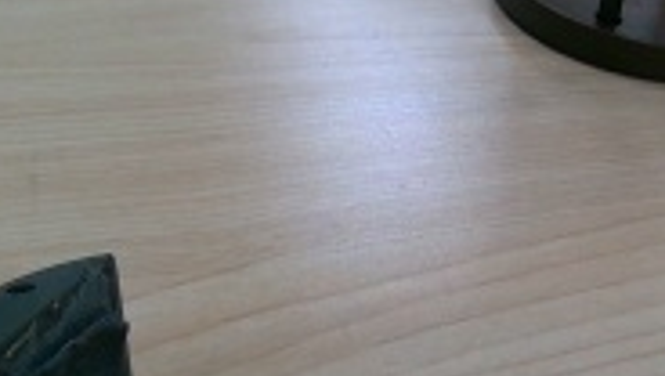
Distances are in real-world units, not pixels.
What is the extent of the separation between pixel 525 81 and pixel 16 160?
136 millimetres

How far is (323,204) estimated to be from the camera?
18.5 centimetres

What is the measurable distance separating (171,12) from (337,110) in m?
0.071

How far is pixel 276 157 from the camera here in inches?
7.82

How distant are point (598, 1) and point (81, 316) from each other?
8.12 inches

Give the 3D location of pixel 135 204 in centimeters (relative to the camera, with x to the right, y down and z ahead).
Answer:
(-4.4, 0.4, 18.5)

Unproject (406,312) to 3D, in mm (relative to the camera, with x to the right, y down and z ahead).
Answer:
(15, 26, 159)

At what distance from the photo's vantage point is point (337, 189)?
0.189 m

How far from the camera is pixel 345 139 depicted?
205mm

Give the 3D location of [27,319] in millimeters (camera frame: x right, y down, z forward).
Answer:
(-27, 12, 73)

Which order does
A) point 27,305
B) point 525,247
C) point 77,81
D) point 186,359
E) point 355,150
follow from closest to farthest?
point 27,305
point 186,359
point 525,247
point 355,150
point 77,81

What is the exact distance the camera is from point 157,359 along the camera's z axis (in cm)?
15.0

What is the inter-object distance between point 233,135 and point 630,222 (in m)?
0.101

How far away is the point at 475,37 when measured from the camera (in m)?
0.247

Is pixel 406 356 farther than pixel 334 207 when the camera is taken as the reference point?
No

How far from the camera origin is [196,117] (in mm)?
212

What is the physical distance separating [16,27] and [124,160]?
0.244 feet

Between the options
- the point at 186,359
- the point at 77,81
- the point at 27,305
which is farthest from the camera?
the point at 77,81

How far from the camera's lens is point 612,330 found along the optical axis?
0.506 ft

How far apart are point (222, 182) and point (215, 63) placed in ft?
0.173

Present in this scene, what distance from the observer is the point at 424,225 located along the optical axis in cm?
17.9

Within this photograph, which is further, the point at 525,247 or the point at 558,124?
the point at 558,124

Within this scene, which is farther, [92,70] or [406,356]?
[92,70]
